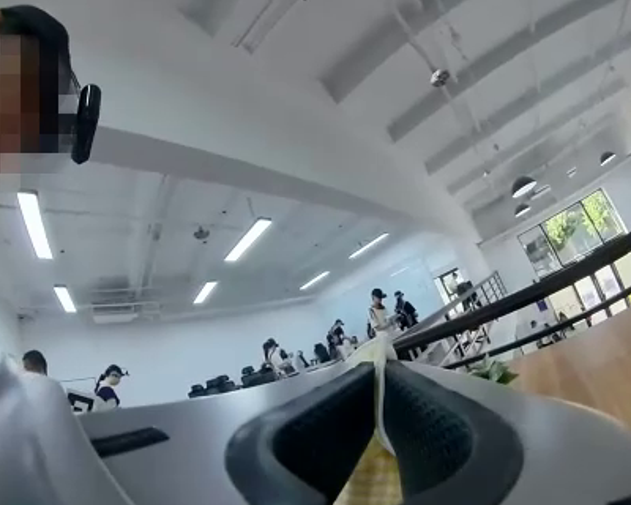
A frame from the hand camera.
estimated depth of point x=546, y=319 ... 4.93 m.
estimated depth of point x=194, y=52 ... 1.34 m.
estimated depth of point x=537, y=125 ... 3.36 m.
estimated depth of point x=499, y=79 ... 2.55 m.
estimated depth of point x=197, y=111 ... 1.20 m.
